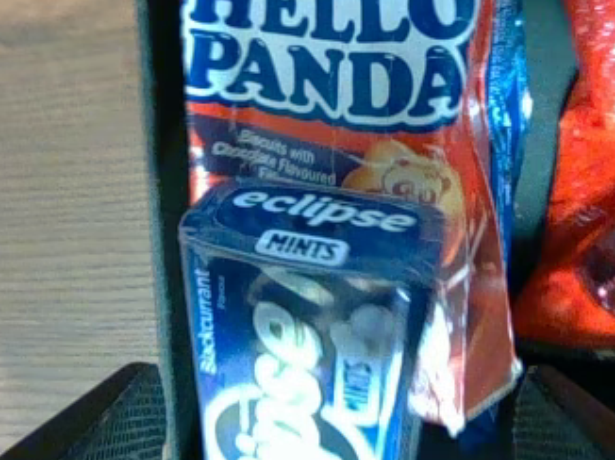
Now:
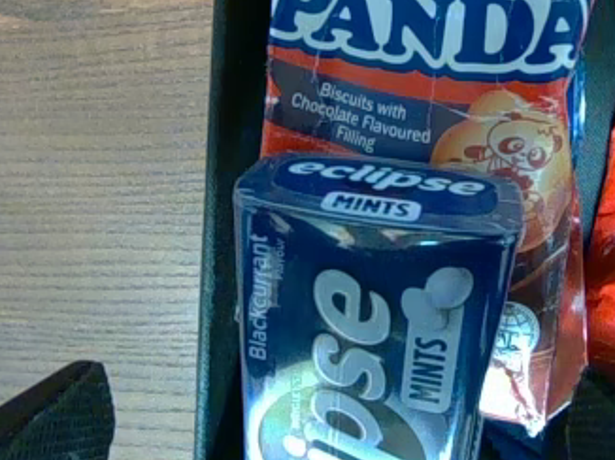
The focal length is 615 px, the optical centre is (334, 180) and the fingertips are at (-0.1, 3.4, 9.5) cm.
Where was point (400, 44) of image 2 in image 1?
[304, 95]
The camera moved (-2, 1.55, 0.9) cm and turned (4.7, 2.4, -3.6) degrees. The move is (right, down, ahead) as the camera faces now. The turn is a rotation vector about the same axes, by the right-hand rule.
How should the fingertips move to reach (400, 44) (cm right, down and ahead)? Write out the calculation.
In image 1: (304, 95)
Lens distortion: small
Without the rotation = (304, 95) rotated by (-4.7, -2.4, 3.6) degrees = (282, 143)
Disparity in x = 282 - 400 = -118 px
Pixels from centre = 282 - 334 = -52 px
Depth = (focal length * move right - pixels from centre * move ahead) / disparity = (615 * (-2) - (-52) * 0.9) / (-118) = (-1230 - (-46.8)) / (-118) = -1183.2 / (-118) = 10.0 cm
Right of the camera = (x - centre x) * depth / focal length = (400 - 334) * 10.0 / 615 = 1.1 cm
Down from the camera = (y - centre y) * depth / focal length = (44 - 180) * 10.0 / 615 = -2.2 cm
From the fingertips = (right, down, depth) - fingertips = (1.1, -2.2, 10.0) - (-0.1, 3.4, 9.5) = (1.2, -5.6, 0.5) cm
Between the fingers? no
